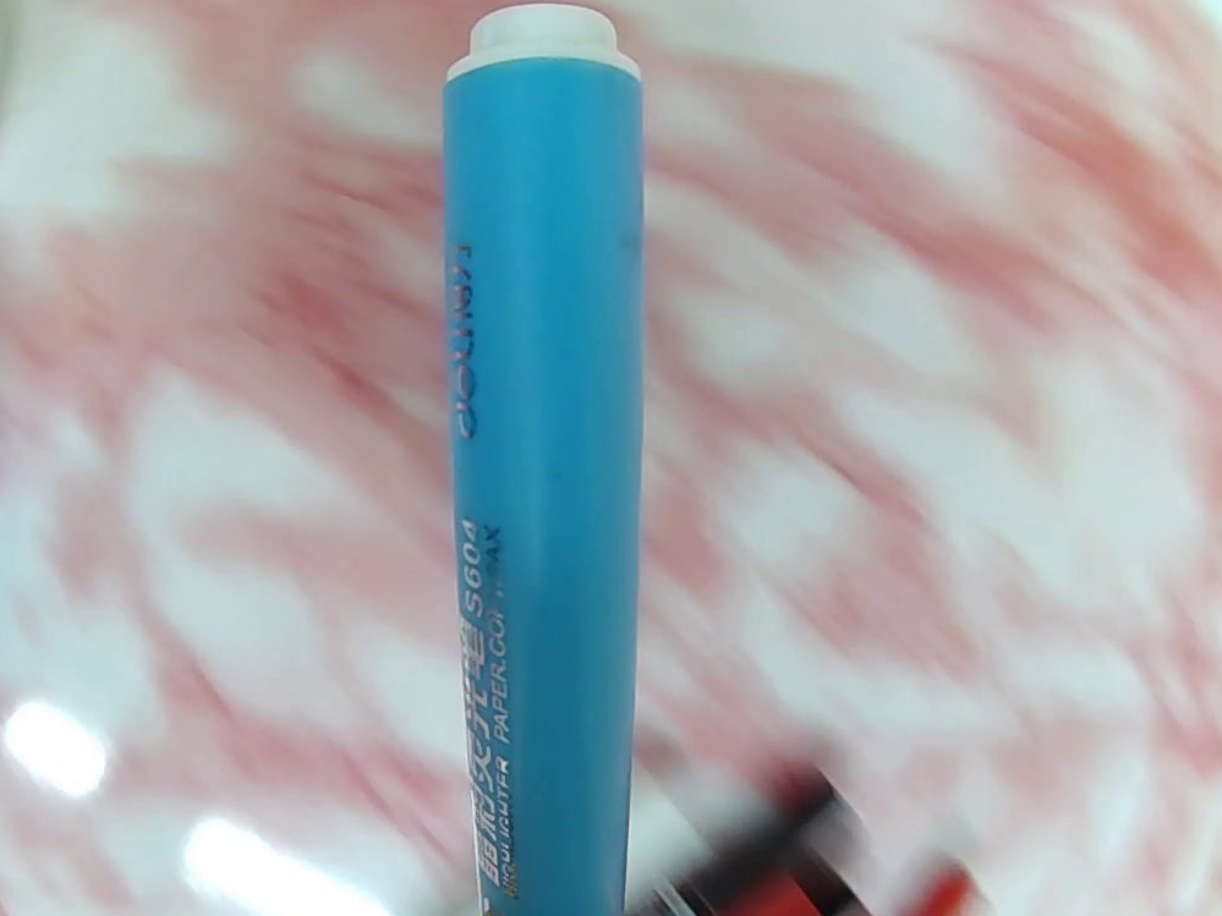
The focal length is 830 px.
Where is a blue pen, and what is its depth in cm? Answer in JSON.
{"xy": [543, 155], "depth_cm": 5.7}
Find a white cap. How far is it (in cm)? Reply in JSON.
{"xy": [543, 29], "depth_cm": 5.9}
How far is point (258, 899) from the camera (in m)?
0.160
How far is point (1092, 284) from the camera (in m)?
0.173
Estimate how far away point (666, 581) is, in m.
0.164
